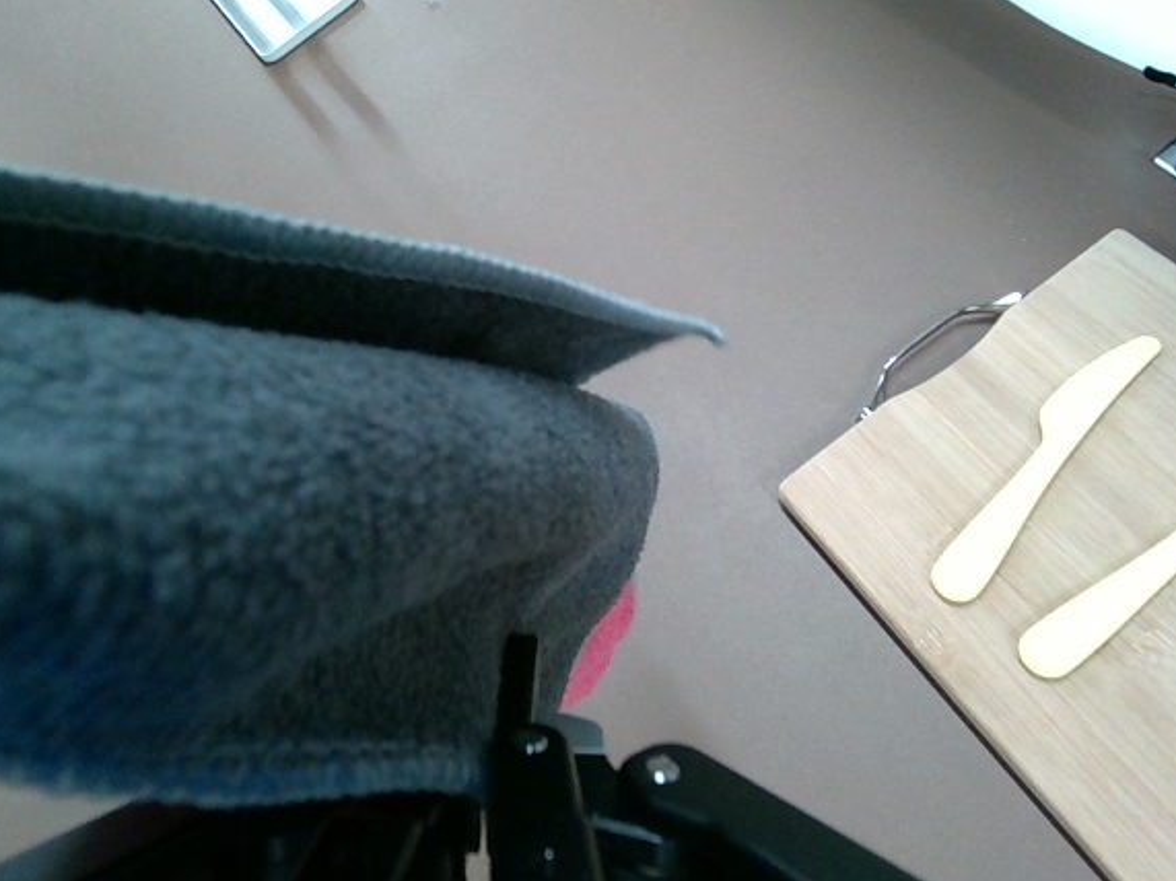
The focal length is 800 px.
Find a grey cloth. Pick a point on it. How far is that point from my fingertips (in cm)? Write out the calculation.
Where the fingertips would meet: pixel (500, 684), depth: about 16.4 cm
Grey cloth: pixel (244, 478), depth: about 7.5 cm
Forward = object depth - fingertip depth = 7.5 - 16.4 = -8.9 cm
Right of the fingertips: about -1.8 cm
Down from the fingertips: about -5.2 cm
Straight-line distance = sqrt(forward^2 + right^2 + down^2) = sqrt((-8.9)^2 + (-1.8)^2 + (-5.2)^2) = 10.5 cm
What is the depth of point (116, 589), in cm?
6.6
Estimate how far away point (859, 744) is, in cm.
37.5
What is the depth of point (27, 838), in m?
0.463
